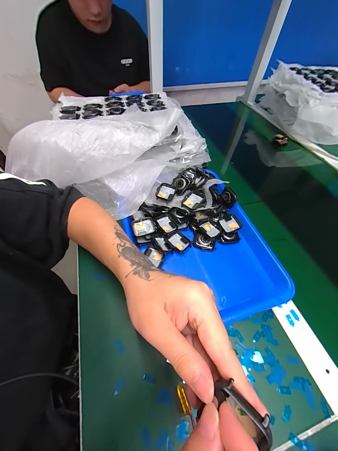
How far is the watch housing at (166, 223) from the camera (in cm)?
34.6
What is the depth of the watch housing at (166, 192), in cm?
36.1
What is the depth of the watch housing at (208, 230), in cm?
34.9
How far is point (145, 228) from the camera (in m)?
0.33
